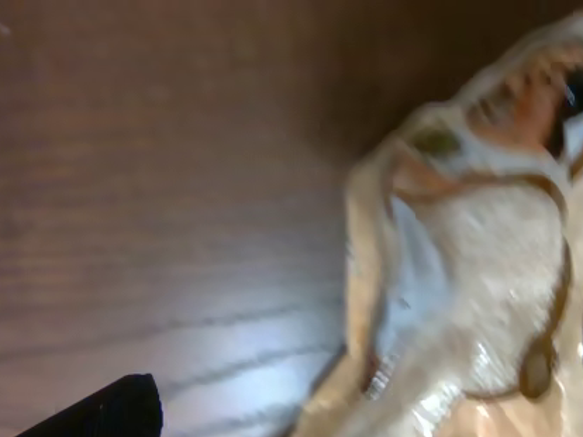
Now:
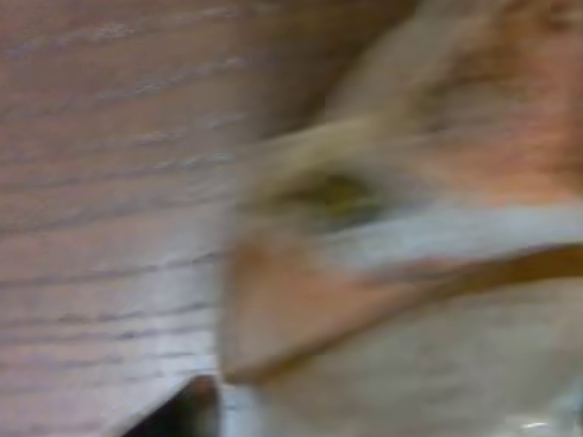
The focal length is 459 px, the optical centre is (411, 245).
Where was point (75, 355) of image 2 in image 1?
[200, 272]
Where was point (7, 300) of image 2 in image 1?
[164, 236]
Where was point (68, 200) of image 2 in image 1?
[210, 172]
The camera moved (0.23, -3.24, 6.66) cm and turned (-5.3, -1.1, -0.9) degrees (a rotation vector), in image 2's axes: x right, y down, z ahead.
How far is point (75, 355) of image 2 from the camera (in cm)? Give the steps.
In image 1: (200, 272)
Lens distortion: small
Without the rotation = (200, 272) rotated by (5.3, 1.1, 0.9) degrees = (211, 226)
Shift in x = 211 - 75 = 136 px
Pixels from centre = 211 - 411 = -200 px
Depth = (focal length × move right - pixels from centre × move ahead) / shift = (459 × 0.23 - (-200) × 6.66) / 136 = (105.57 - (-1332)) / 136 = 1437.57 / 136 = 10.6 cm
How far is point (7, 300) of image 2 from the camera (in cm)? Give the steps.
In image 1: (164, 236)
Lens distortion: small
Without the rotation = (164, 236) rotated by (5.3, 1.1, 0.9) degrees = (174, 190)
Shift in x = 174 - 7 = 167 px
Pixels from centre = 174 - 411 = -237 px
Depth = (focal length × move right - pixels from centre × move ahead) / shift = (459 × 0.23 - (-237) × 6.66) / 167 = (105.57 - (-1578.42)) / 167 = 1683.99 / 167 = 10.1 cm
